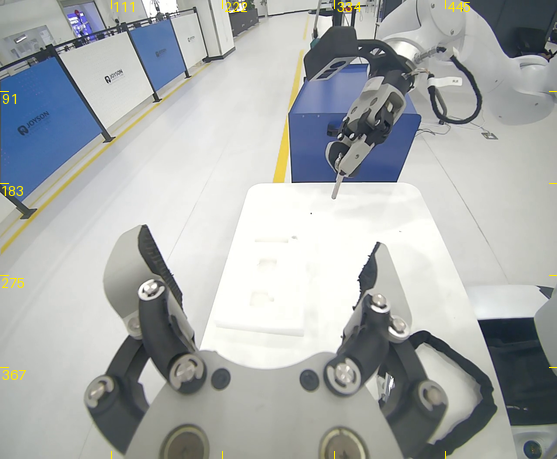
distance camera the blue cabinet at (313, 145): It's 748 millimetres away.
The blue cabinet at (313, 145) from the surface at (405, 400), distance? Estimated: 789 millimetres.
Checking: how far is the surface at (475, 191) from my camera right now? Looks like 1436 millimetres.
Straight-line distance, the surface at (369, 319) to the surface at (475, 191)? It comes to 2049 millimetres.
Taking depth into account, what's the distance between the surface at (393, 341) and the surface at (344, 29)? Estimated: 292 millimetres.
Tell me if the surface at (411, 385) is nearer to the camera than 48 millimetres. Nope.
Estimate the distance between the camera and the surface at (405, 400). Around 64 millimetres.
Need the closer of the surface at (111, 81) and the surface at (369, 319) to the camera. The surface at (369, 319), I think.
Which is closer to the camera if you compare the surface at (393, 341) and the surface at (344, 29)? Going with the surface at (393, 341).
